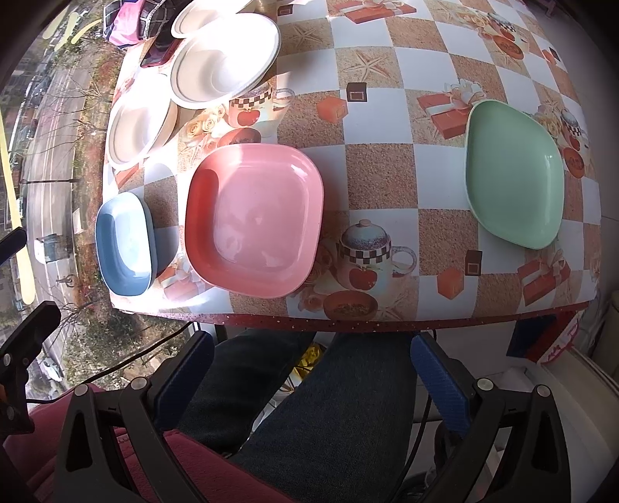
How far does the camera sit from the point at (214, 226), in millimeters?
238
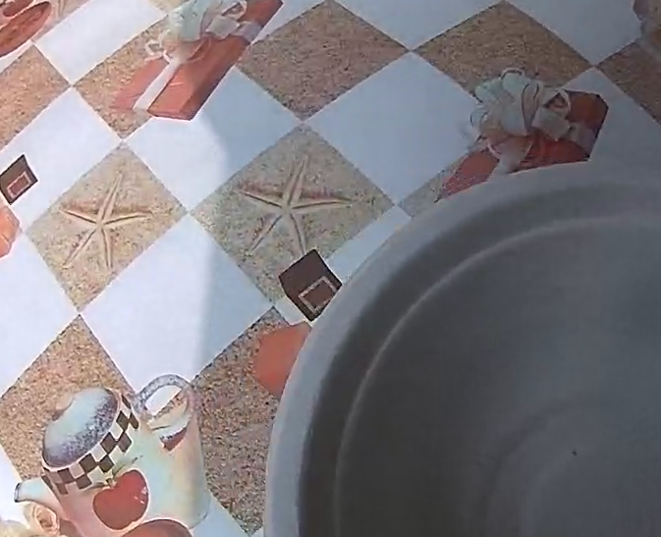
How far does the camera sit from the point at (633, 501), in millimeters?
115
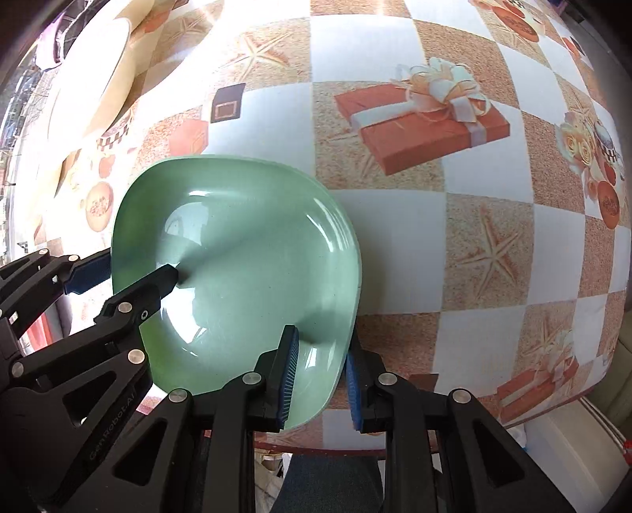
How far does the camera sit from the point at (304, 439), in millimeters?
144
